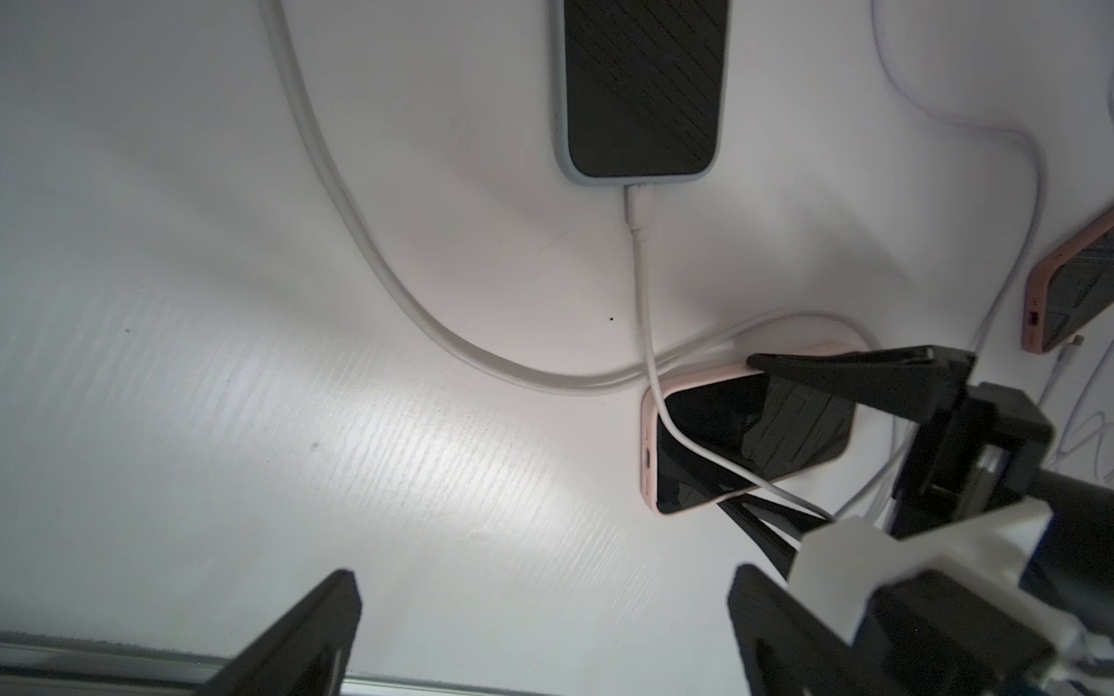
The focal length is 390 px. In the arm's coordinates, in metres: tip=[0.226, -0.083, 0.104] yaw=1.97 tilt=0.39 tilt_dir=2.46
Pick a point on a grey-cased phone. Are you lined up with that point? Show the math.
Grey-cased phone: at (643, 91)
Spot straight below the gripper: (480, 415)
Offset right in the image ≈ 0.071 m
Offset up in the image ≈ 0.126 m
Image right, in the arm's axes = (cos(yaw), sin(yaw)) = (cos(1.97), sin(1.97)) = (-0.389, 0.921)
Image up, in the arm's axes = (-sin(yaw), cos(yaw)) = (-0.921, -0.389)
Move = offset right × image right + offset up × image up = 0.071 × (-0.389, 0.921) + 0.126 × (-0.921, -0.389) = (-0.144, 0.016) m
New position = tip + move = (0.226, -0.083) + (-0.144, 0.016) = (0.082, -0.067) m
Distance to move = √((-0.144)² + 0.016²) = 0.145 m
Lined up (within 0.02 m)? 0.145 ≥ 0.02, so no
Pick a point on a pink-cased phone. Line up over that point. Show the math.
Pink-cased phone: at (802, 446)
Spot straight below the gripper: (480, 415)
Offset right in the image ≈ 0.199 m
Offset up in the image ≈ -0.047 m
Image right, in the arm's axes = (cos(yaw), sin(yaw)) = (cos(1.97), sin(1.97)) = (-0.389, 0.921)
Image up, in the arm's axes = (-sin(yaw), cos(yaw)) = (-0.921, -0.389)
Move = offset right × image right + offset up × image up = 0.199 × (-0.389, 0.921) + (-0.047) × (-0.921, -0.389) = (-0.034, 0.202) m
New position = tip + move = (0.226, -0.083) + (-0.034, 0.202) = (0.192, 0.119) m
Distance to move = √((-0.034)² + 0.202²) = 0.205 m
Lined up before the move (within 0.02 m)? 0.205 ≥ 0.02, so no
